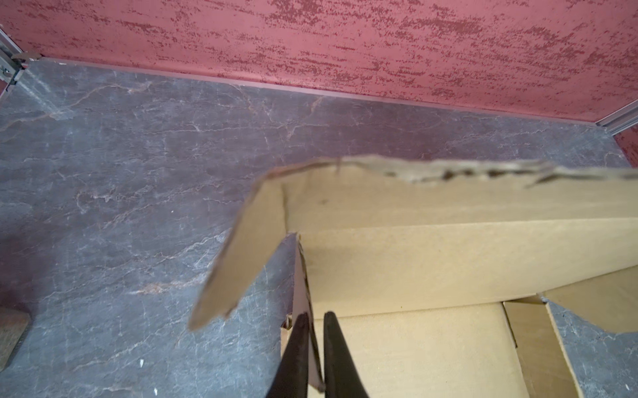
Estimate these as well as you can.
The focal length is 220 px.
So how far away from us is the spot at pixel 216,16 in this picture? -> The spot at pixel 216,16 is at a depth of 31.7 cm.
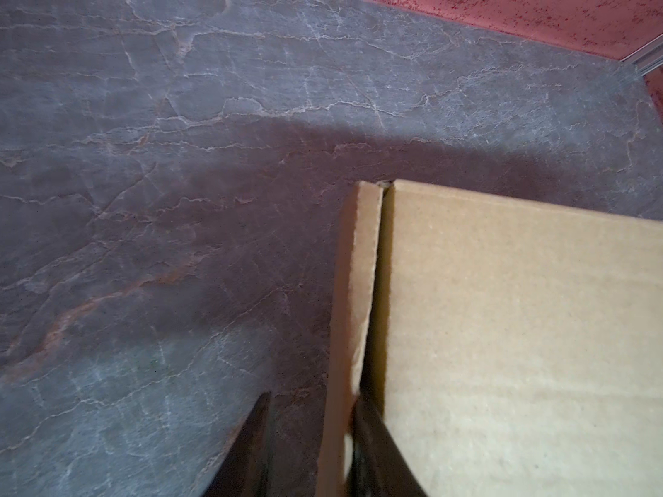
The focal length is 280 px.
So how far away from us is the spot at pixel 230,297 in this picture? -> The spot at pixel 230,297 is at a depth of 18.0 cm.
